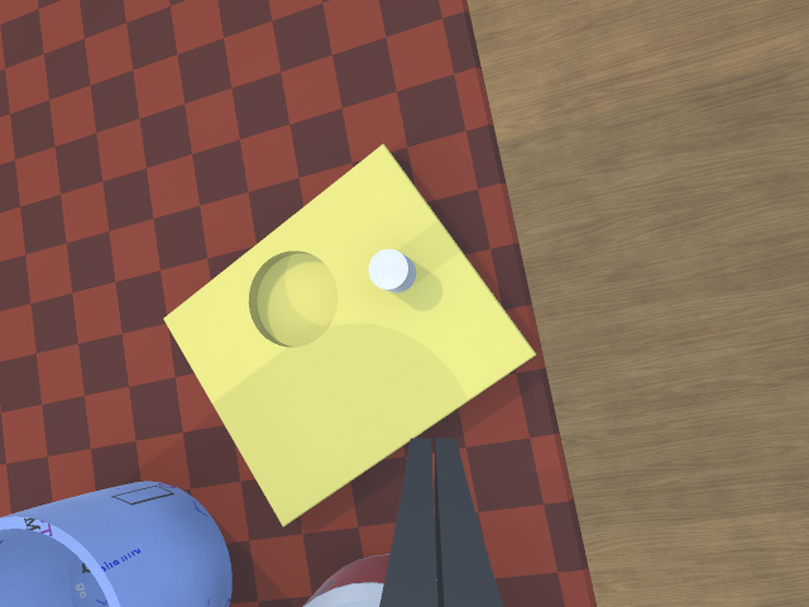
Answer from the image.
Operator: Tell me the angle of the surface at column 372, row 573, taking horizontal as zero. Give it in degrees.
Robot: 90
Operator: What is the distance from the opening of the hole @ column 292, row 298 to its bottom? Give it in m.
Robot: 0.007
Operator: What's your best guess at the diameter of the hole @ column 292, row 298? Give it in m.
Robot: 0.040
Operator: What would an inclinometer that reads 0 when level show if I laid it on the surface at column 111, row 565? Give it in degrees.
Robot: 89
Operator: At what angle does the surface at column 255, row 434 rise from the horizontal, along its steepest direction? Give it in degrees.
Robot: 0
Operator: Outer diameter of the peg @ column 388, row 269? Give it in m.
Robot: 0.015
